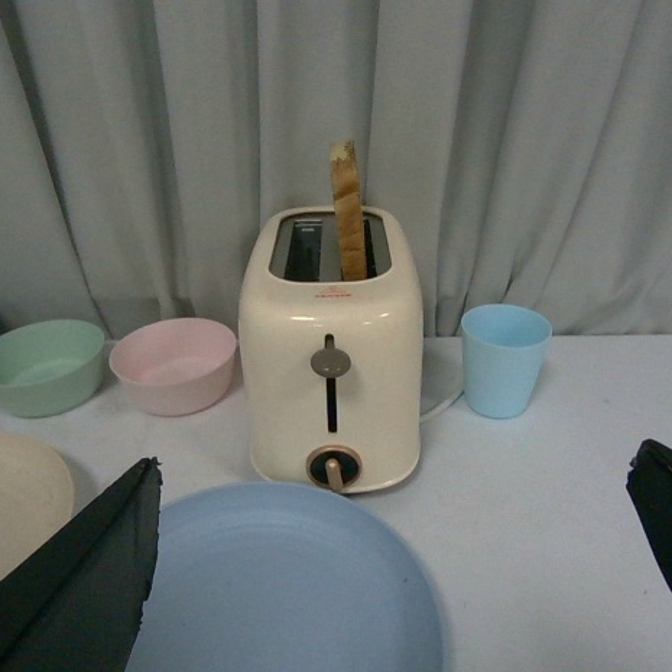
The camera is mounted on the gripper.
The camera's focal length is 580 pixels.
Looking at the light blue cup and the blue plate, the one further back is the light blue cup.
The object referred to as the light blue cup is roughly 101 millimeters long.
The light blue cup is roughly 66 millimeters across.
